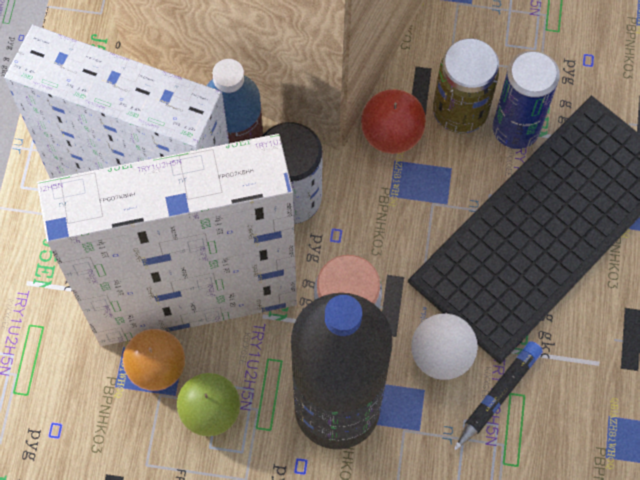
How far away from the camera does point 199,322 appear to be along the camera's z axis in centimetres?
141.0

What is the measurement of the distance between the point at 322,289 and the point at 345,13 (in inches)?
10.77

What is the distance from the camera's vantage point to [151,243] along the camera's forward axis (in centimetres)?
118.3

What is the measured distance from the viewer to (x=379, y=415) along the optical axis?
138.0 centimetres

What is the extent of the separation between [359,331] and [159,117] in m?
0.262

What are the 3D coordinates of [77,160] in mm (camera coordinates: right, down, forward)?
(-237, -78, 1329)

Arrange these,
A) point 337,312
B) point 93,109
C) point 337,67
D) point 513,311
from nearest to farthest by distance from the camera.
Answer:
point 337,312 → point 93,109 → point 337,67 → point 513,311

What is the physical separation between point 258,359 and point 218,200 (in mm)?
307

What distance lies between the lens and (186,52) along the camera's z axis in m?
1.456

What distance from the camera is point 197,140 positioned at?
118.3 cm

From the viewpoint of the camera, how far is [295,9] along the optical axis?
1.257 m

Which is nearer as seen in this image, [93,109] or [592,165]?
[93,109]

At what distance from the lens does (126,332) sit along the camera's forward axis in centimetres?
138.8

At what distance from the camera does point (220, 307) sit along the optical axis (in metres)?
1.381

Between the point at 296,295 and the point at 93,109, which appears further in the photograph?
the point at 296,295

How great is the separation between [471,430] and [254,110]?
1.275 feet

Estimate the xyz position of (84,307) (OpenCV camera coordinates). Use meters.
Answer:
(-0.224, 0.064, 1.294)
